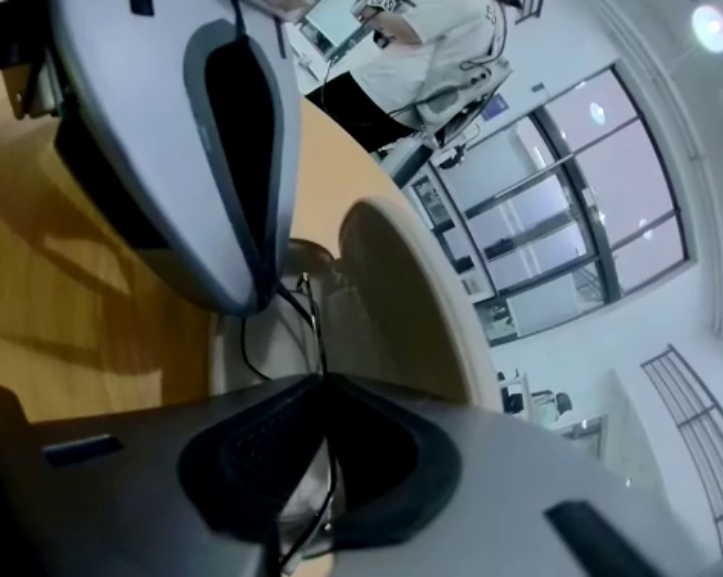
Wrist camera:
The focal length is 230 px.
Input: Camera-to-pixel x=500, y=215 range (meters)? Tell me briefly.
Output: Close to 3.46 metres.
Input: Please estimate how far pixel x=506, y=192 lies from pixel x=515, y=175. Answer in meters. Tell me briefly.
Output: About 0.31 metres apart.
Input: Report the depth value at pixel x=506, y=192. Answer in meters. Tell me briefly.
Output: About 3.29 metres from the camera.
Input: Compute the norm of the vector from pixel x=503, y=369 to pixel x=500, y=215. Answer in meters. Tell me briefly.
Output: It comes to 2.69 metres.
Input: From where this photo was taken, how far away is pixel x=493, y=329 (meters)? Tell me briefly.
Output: Looks like 4.13 metres.
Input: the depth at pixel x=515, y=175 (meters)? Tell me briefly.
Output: Pixel x=515, y=175 sits about 3.14 metres away.
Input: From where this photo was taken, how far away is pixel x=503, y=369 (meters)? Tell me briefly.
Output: It's roughly 3.94 metres from the lens.
